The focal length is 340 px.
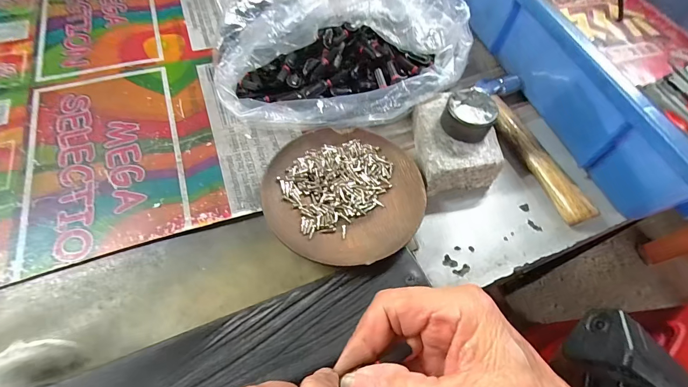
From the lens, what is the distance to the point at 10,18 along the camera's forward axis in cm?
34.3

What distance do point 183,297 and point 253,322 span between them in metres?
0.050

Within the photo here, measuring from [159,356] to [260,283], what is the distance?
6.7cm

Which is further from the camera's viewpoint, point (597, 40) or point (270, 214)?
point (597, 40)

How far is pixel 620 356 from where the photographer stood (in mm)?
152

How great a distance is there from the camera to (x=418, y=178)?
25.3cm

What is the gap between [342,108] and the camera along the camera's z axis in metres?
0.279

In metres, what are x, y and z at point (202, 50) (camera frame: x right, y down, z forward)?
(-0.140, -0.141, 0.336)

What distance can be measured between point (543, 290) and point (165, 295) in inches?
38.27

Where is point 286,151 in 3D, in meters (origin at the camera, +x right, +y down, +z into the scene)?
(-0.044, -0.032, 0.261)

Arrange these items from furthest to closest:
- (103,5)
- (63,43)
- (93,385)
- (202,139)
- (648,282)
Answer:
(648,282)
(103,5)
(63,43)
(202,139)
(93,385)

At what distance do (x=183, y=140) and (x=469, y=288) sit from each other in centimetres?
24.1

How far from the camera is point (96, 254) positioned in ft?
0.730

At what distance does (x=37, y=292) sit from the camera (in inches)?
8.23

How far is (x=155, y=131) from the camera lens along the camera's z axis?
0.281 metres

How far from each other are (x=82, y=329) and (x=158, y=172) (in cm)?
11.5

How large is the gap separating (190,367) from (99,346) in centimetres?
5.7

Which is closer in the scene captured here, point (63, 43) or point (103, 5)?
point (63, 43)

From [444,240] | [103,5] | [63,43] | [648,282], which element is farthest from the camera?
[648,282]

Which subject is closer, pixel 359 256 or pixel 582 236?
pixel 359 256

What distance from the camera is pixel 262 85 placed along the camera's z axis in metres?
0.297

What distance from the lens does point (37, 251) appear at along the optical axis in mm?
222

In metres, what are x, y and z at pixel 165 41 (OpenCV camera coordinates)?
(-0.179, -0.152, 0.340)
